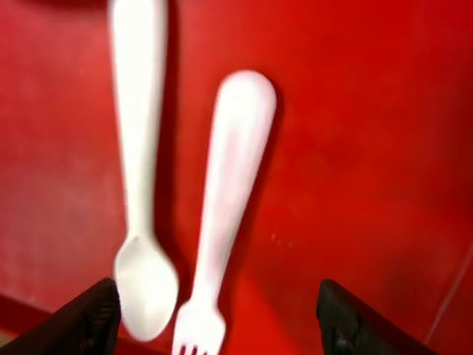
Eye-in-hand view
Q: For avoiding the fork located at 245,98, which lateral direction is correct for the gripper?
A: Left
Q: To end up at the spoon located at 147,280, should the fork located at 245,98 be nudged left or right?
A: Left
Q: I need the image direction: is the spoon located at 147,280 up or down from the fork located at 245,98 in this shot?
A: Down
